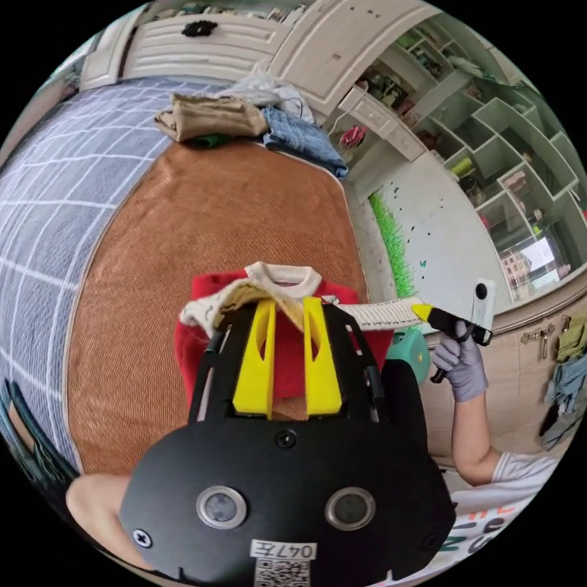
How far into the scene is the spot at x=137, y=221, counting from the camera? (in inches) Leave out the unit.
19

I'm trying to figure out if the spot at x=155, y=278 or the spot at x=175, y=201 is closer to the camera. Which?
spot at x=155, y=278

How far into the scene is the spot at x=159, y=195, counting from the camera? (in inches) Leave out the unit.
22

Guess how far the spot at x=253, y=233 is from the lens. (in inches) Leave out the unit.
27

